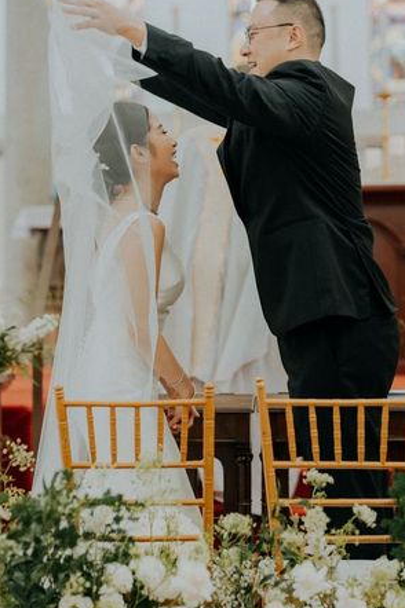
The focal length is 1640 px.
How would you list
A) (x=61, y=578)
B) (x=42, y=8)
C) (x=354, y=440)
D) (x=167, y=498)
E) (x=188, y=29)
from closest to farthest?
(x=61, y=578) → (x=167, y=498) → (x=354, y=440) → (x=42, y=8) → (x=188, y=29)

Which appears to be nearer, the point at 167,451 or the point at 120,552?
the point at 120,552

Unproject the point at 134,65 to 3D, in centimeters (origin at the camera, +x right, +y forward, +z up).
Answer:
(-19, 456, 67)

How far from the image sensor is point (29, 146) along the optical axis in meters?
12.8

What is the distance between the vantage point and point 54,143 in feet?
15.7

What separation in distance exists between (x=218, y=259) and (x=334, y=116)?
2.50 m

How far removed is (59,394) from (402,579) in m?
0.90

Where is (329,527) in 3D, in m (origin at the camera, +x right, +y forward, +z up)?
(0.35, 4.49, -0.61)

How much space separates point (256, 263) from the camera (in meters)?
4.81

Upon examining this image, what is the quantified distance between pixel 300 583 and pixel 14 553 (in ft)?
1.84

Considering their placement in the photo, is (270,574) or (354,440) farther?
(354,440)

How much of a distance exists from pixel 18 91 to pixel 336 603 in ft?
32.4

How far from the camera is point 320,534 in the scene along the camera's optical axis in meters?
3.32

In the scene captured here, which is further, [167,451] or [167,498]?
[167,451]

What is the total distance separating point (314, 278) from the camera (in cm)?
466

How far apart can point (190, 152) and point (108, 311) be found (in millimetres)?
2208

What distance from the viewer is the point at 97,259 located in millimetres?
4957

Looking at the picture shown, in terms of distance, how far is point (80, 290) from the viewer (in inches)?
194

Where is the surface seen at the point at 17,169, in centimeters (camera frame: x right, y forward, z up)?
(-144, 1277, 105)

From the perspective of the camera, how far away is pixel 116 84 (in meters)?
4.81

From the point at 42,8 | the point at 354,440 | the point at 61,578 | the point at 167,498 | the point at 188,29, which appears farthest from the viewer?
the point at 188,29

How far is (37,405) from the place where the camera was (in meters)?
7.32

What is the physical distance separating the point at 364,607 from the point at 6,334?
348 cm
